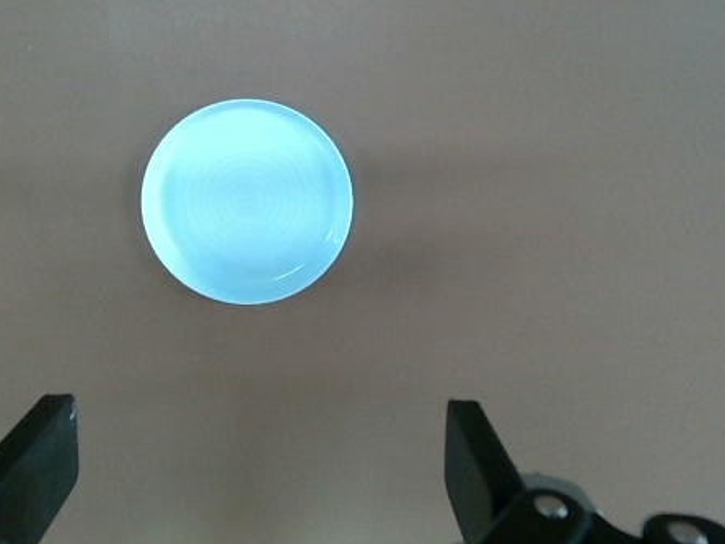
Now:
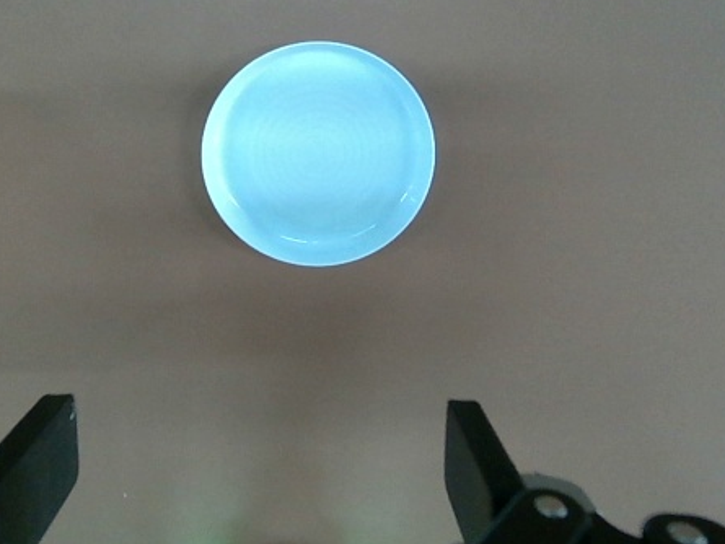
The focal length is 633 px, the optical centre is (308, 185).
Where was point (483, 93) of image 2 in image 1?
[392, 138]
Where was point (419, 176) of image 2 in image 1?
[340, 216]
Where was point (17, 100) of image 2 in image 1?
out of view
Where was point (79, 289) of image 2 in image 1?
[33, 341]
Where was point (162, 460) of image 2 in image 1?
[119, 510]
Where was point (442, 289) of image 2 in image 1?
[374, 321]
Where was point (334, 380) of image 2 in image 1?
[281, 416]
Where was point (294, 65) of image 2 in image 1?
[221, 123]
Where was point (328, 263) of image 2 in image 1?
[264, 301]
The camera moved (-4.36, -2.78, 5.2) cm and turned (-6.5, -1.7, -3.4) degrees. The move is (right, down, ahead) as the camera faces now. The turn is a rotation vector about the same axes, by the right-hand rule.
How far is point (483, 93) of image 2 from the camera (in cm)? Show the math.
Match in image 1: (392, 138)
Lens distortion: small
Corrected for the turn = (392, 138) rotated by (6.5, 1.7, 3.4) degrees = (417, 70)
Parallax in x = 417 - 483 = -66 px
Pixels from centre = 417 - 308 = 109 px
Depth = (focal length · move right - pixels from centre · move ahead) / parallax = (633 · (-4.36) - 109 · 5.2) / (-66) = (-2759.88 - 566.8) / (-66) = -3326.68 / (-66) = 50.4 cm
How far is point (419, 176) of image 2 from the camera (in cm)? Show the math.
Match in image 1: (340, 216)
Lens distortion: small
Corrected for the turn = (340, 216) rotated by (6.5, 1.7, 3.4) degrees = (359, 147)
Parallax in x = 359 - 419 = -60 px
Pixels from centre = 359 - 308 = 51 px
Depth = (focal length · move right - pixels from centre · move ahead) / parallax = (633 · (-4.36) - 51 · 5.2) / (-60) = (-2759.88 - 265.2) / (-60) = -3025.08 / (-60) = 50.4 cm
